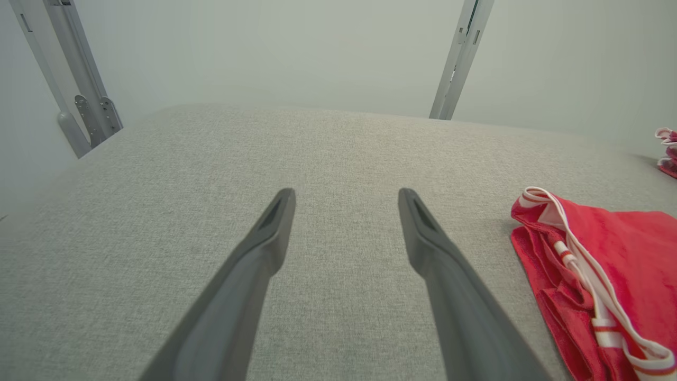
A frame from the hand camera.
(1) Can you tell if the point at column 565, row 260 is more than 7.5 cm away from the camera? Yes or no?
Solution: yes
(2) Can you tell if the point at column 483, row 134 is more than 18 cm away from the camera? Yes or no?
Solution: yes
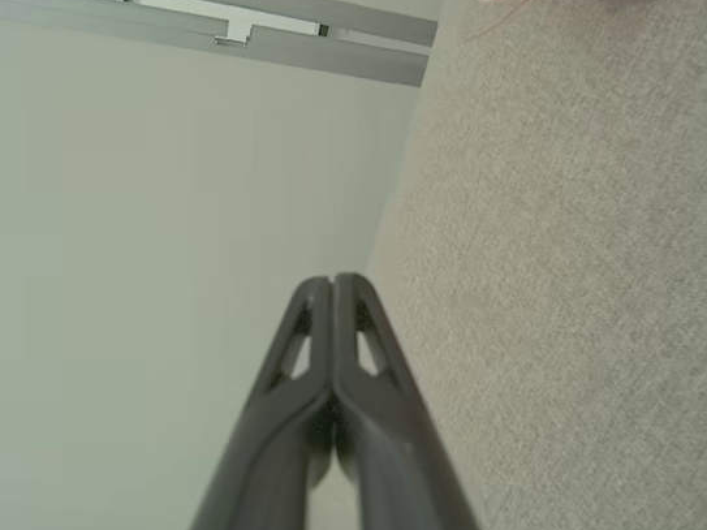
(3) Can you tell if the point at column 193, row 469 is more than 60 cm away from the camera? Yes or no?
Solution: yes
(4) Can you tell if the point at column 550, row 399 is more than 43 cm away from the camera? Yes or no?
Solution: no
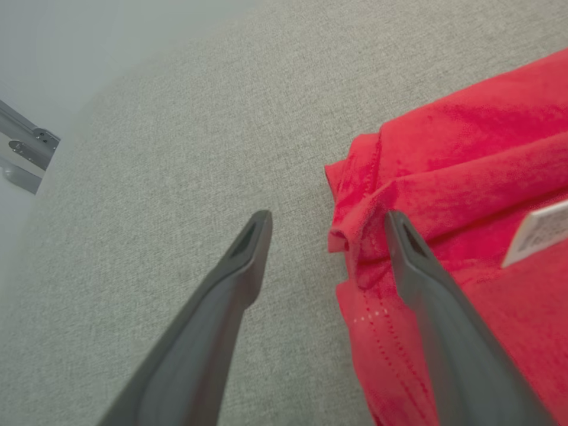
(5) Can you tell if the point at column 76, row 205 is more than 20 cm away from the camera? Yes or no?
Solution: yes
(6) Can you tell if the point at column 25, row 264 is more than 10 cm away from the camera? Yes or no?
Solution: yes
